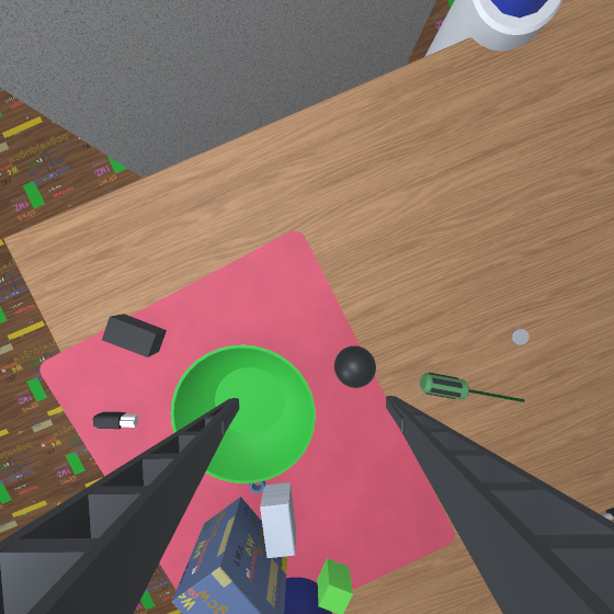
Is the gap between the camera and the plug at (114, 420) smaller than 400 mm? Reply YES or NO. YES.
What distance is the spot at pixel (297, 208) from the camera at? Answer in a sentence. Looking through the camera, the spot at pixel (297, 208) is about 292 mm away.
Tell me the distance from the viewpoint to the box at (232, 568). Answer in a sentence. The scene depth at the box at (232, 568) is 251 mm.
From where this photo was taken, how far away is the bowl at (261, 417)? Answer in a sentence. The bowl at (261, 417) sits 308 mm from the camera.
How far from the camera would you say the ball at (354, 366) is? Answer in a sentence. The ball at (354, 366) is at a depth of 265 mm.
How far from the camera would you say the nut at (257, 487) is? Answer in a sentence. The scene depth at the nut at (257, 487) is 316 mm.
